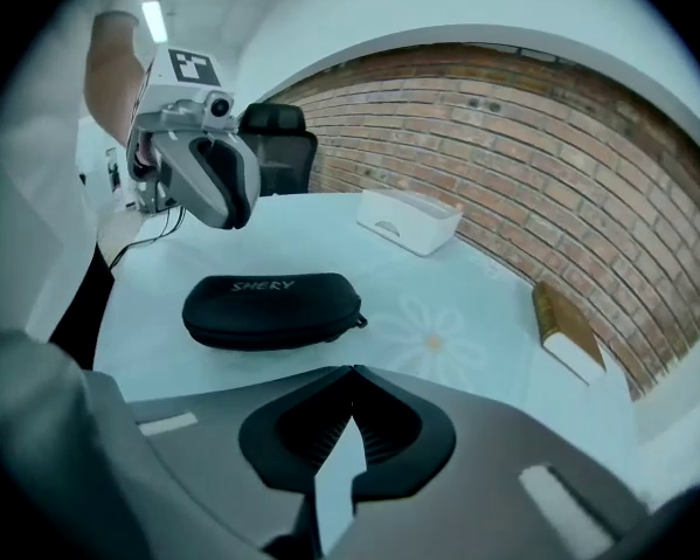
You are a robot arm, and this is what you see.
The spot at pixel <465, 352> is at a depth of 0.185 meters.
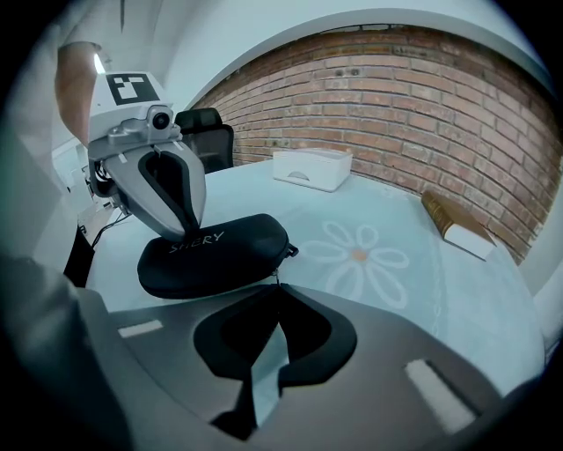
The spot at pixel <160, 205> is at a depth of 0.083 meters.
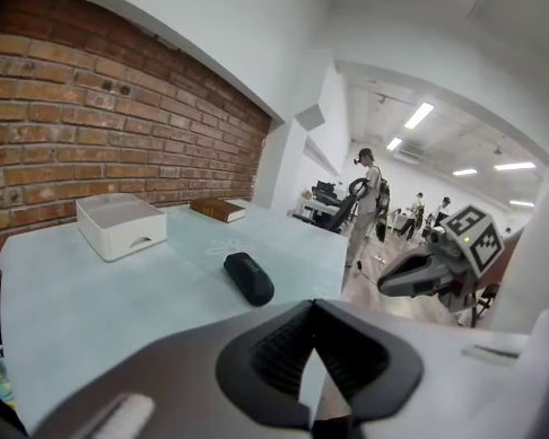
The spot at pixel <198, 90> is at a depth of 0.693 meters.
